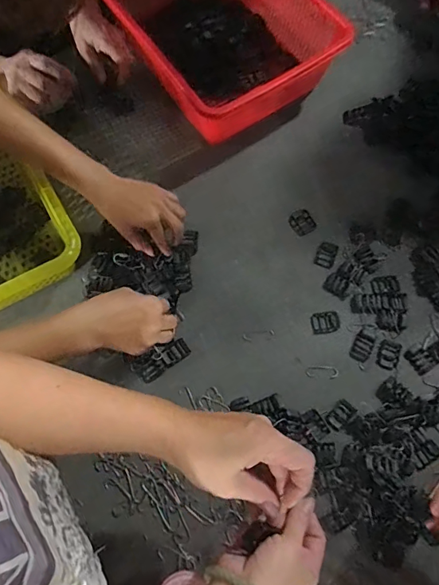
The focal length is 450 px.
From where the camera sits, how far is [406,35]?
80.6cm

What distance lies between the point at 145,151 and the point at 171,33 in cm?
23.1

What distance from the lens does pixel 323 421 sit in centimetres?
59.0

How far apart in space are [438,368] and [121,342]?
1.394 feet

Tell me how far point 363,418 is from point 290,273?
0.22 m

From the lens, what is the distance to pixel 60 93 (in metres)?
0.67

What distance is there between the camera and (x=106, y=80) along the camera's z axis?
730mm

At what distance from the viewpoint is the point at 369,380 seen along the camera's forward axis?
0.61m

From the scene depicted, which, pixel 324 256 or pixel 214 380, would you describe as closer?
pixel 214 380

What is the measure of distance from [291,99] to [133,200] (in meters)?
0.33

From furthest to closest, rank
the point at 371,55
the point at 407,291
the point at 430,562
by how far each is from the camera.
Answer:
the point at 371,55 > the point at 407,291 > the point at 430,562

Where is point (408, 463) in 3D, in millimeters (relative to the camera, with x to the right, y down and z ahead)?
(240, 218, 571)

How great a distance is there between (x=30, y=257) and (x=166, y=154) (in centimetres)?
26.3

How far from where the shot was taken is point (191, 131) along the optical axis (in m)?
0.71

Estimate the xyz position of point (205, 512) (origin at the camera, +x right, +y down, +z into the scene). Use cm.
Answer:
(-1.7, 27.1, 55.5)

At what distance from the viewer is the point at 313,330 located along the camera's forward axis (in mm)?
630

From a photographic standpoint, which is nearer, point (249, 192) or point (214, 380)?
point (214, 380)

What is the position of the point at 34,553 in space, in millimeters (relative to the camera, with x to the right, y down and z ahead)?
(-98, 138, 238)

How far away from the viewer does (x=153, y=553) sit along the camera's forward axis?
1.775 ft

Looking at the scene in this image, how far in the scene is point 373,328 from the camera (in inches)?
24.80

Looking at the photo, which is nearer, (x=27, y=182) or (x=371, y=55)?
(x=27, y=182)

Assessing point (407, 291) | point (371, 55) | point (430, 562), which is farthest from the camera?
point (371, 55)

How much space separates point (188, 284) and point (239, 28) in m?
0.47
